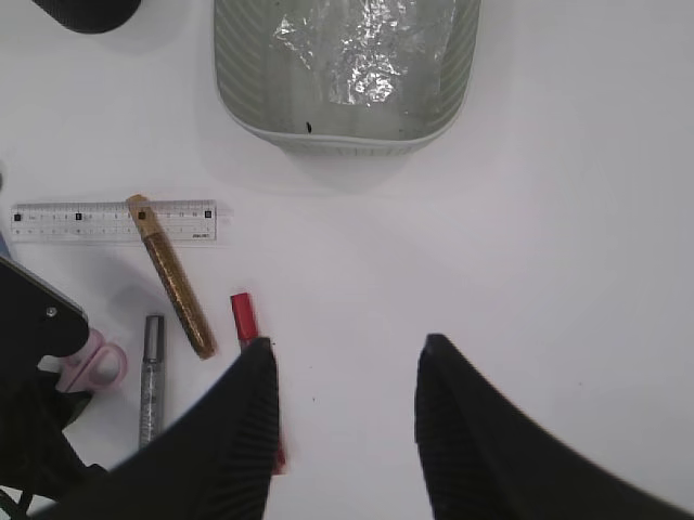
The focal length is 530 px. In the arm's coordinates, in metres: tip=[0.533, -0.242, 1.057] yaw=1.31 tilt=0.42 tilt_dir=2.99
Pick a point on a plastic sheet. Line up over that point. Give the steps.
Plastic sheet: at (352, 49)
Going straight down, the gripper lands at: (355, 269)
Gap right in the image ~ -0.002 m
Gap up in the image ~ 0.161 m
Image right, in the arm's axes = (cos(yaw), sin(yaw)) = (cos(1.31), sin(1.31)) = (0.258, 0.966)
Image up, in the arm's axes = (-sin(yaw), cos(yaw)) = (-0.966, 0.258)
Move = gap right * image right + gap up * image up = -0.002 * (0.258, 0.966) + 0.161 * (-0.966, 0.258) = (-0.156, 0.040) m
Target = tip + move = (0.533, -0.242) + (-0.156, 0.040) = (0.377, -0.202) m
Length of the move = sqrt((-0.156)**2 + 0.040**2) = 0.161 m
Lined up before moving (within 0.02 m)? 0.161 >= 0.02, so no
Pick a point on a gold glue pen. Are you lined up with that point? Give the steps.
Gold glue pen: at (175, 277)
Going straight down, the gripper lands at: (355, 269)
Gap right in the image ~ -0.130 m
Gap up in the image ~ -0.005 m
Image right, in the arm's axes = (cos(yaw), sin(yaw)) = (cos(1.31), sin(1.31)) = (0.258, 0.966)
Image up, in the arm's axes = (-sin(yaw), cos(yaw)) = (-0.966, 0.258)
Move = gap right * image right + gap up * image up = -0.130 * (0.258, 0.966) + (-0.005) * (-0.966, 0.258) = (-0.029, -0.127) m
Target = tip + move = (0.533, -0.242) + (-0.029, -0.127) = (0.504, -0.369) m
Length of the move = sqrt((-0.029)**2 + (-0.127)**2) = 0.130 m
Lined up (within 0.02 m)? 0.130 >= 0.02, so no
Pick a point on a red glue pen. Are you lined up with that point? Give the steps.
Red glue pen: at (244, 316)
Going straight down, the gripper lands at: (355, 269)
Gap right in the image ~ -0.079 m
Gap up in the image ~ -0.033 m
Image right, in the arm's axes = (cos(yaw), sin(yaw)) = (cos(1.31), sin(1.31)) = (0.258, 0.966)
Image up, in the arm's axes = (-sin(yaw), cos(yaw)) = (-0.966, 0.258)
Move = gap right * image right + gap up * image up = -0.079 * (0.258, 0.966) + (-0.033) * (-0.966, 0.258) = (0.011, -0.085) m
Target = tip + move = (0.533, -0.242) + (0.011, -0.085) = (0.544, -0.327) m
Length of the move = sqrt(0.011**2 + (-0.085)**2) = 0.086 m
Lined up (within 0.02 m)? 0.086 >= 0.02, so no
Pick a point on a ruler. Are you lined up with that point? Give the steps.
Ruler: at (108, 220)
Going straight down, the gripper lands at: (355, 269)
Gap right in the image ~ -0.184 m
Gap up in the image ~ 0.037 m
Image right, in the arm's axes = (cos(yaw), sin(yaw)) = (cos(1.31), sin(1.31)) = (0.258, 0.966)
Image up, in the arm's axes = (-sin(yaw), cos(yaw)) = (-0.966, 0.258)
Move = gap right * image right + gap up * image up = -0.184 * (0.258, 0.966) + 0.037 * (-0.966, 0.258) = (-0.083, -0.168) m
Target = tip + move = (0.533, -0.242) + (-0.083, -0.168) = (0.450, -0.410) m
Length of the move = sqrt((-0.083)**2 + (-0.168)**2) = 0.187 m
Lined up (within 0.02 m)? 0.187 >= 0.02, so no
